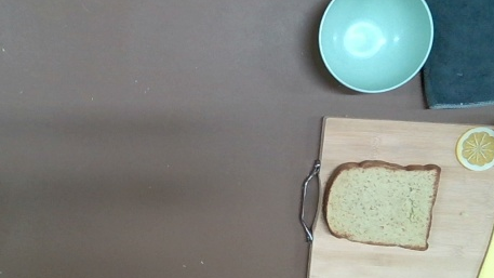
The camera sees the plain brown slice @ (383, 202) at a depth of 54.6 cm.
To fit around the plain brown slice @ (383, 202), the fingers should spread 14.5 cm.
